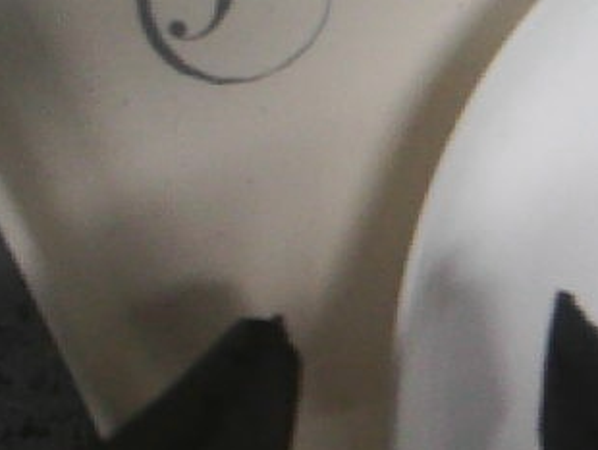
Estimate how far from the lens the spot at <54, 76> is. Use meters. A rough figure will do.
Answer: That's 0.14 meters.
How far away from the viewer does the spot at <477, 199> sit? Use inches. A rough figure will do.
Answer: I'd estimate 5 inches.
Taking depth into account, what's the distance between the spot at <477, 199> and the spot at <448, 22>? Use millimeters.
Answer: roughly 32 millimeters
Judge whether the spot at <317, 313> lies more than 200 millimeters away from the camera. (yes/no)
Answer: no
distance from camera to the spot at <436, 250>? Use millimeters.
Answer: Close to 130 millimeters.
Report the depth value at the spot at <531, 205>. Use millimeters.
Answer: Its depth is about 141 millimeters.
